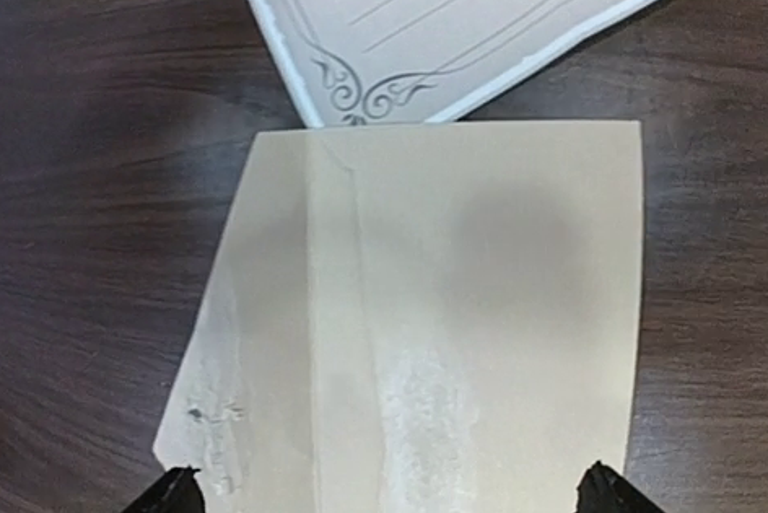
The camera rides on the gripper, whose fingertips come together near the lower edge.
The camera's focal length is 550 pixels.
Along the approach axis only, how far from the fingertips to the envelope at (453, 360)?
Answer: 7.9 cm more.
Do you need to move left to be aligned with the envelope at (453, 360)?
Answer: nope
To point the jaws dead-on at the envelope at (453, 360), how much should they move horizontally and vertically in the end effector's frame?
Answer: You'd move 2.2 cm to the right and 2.9 cm down.
